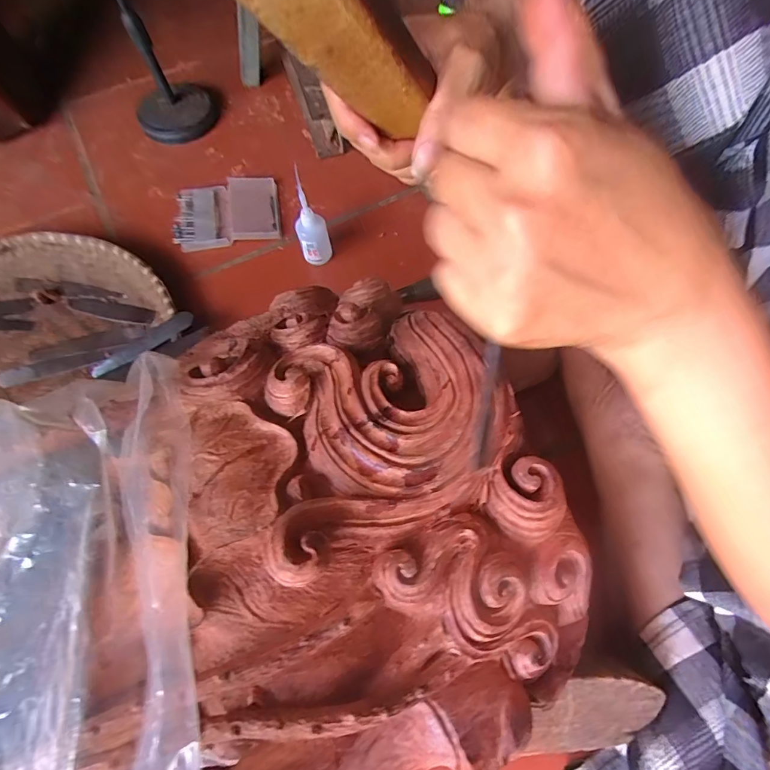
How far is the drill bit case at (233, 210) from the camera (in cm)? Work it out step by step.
Opposite edges: (172, 223), (279, 206)
True span ≈ 14.5 cm
Apparent span = √((279 - 172)² + (223 - 206)²) = 108 px
Focal length ≈ 420 px
Distance from the camera = focal length × true span / apparent span = 420 × 14.5 / 108 = 56.4 cm
